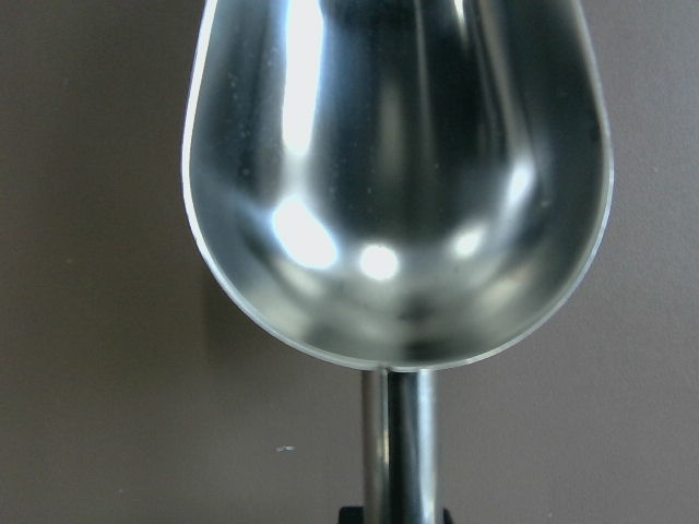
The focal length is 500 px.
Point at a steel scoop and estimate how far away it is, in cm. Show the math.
Pixel: (397, 161)
Endpoints: (208, 262), (590, 262)
Size in pixels = 590 - 208 = 382 px
True size ≈ 9.6 cm
Distance from the camera = focal length × true size / size in pixels = 500 × 9.6 / 382 = 12.6 cm
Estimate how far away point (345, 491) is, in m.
0.18
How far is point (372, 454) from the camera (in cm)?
10.3
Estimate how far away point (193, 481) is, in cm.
17.4
